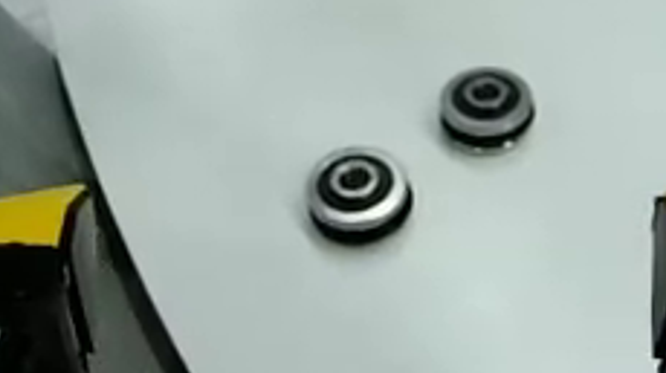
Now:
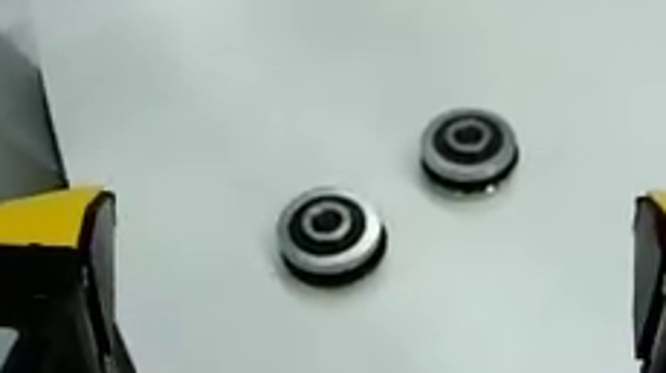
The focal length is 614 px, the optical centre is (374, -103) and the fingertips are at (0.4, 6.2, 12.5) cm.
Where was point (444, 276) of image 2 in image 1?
[467, 232]
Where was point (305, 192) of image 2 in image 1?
[332, 151]
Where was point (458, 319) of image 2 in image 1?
[485, 272]
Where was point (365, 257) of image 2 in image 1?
[391, 214]
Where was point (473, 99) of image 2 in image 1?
[489, 59]
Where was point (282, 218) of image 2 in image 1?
[310, 177]
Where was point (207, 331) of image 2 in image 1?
[239, 294]
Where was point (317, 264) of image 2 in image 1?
[345, 221]
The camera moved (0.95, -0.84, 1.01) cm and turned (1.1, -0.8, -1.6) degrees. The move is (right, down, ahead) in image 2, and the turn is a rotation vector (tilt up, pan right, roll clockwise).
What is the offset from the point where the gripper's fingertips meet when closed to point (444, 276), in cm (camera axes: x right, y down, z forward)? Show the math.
In image 1: (467, 232)
Lens distortion: too large to triangulate
Depth ≈ 20.6 cm
Right of the camera ≈ 2.7 cm
Down from the camera ≈ 14.8 cm
Offset = (right, down, depth) − fingertips = (2.7, 14.8, 20.6) − (0.4, 6.2, 12.5) = (2.3, 8.6, 8.1) cm
If I closed now, would that point be between the fingertips? no
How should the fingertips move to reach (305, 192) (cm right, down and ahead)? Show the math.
In image 1: (332, 151)
Lens distortion: too large to triangulate
Depth ≈ 23.2 cm
Right of the camera ≈ -2.8 cm
Down from the camera ≈ 12.2 cm
Offset = (right, down, depth) − fingertips = (-2.8, 12.2, 23.2) − (0.4, 6.2, 12.5) = (-3.2, 6.0, 10.7) cm
If I closed now, would that point be between the fingertips? no
